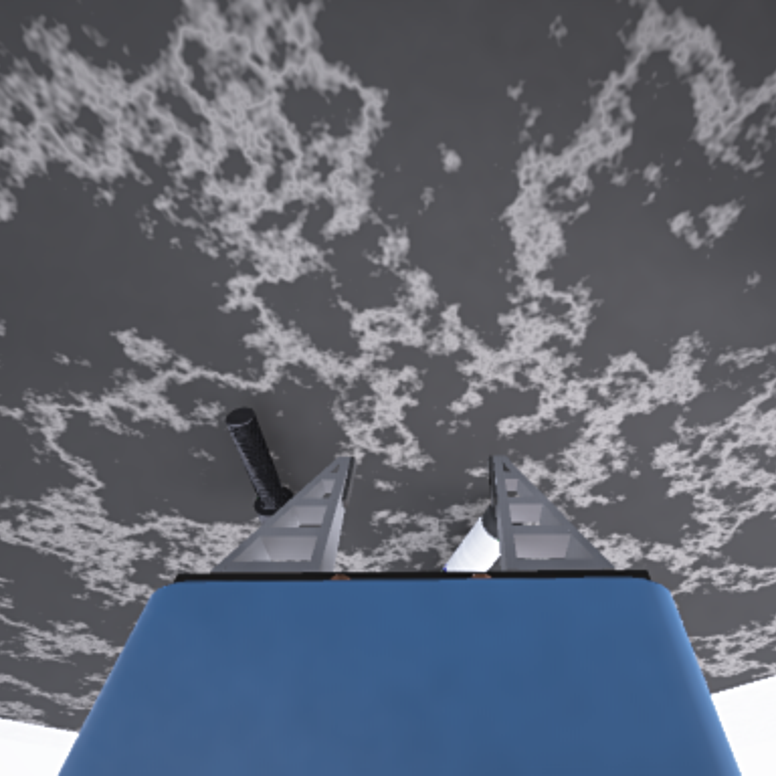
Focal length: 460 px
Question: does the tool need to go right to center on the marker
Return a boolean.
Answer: True

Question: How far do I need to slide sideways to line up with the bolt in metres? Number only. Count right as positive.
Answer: -0.062

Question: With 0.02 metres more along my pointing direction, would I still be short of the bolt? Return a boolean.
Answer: False

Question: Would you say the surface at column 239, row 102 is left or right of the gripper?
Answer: left

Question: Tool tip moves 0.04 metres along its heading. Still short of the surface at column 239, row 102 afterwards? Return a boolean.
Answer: False

